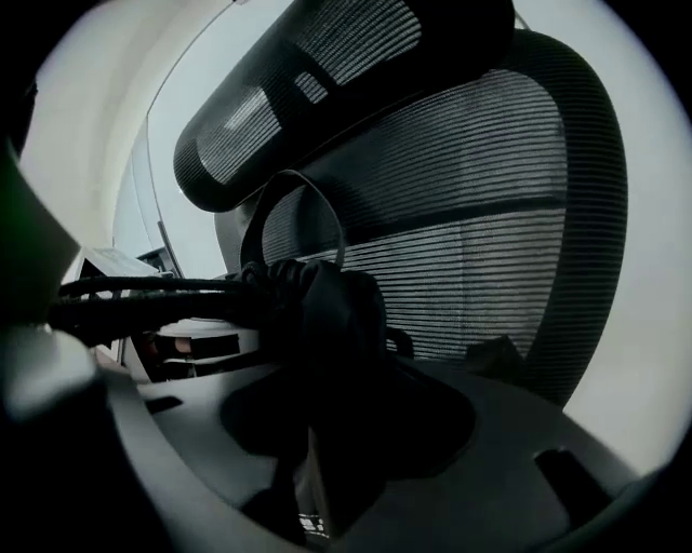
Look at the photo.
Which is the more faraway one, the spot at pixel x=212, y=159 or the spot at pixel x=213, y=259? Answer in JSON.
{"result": "spot at pixel x=213, y=259"}
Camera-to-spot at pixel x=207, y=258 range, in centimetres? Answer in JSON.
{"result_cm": 41.0}
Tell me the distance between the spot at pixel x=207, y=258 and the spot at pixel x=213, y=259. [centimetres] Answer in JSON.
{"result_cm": 4.1}
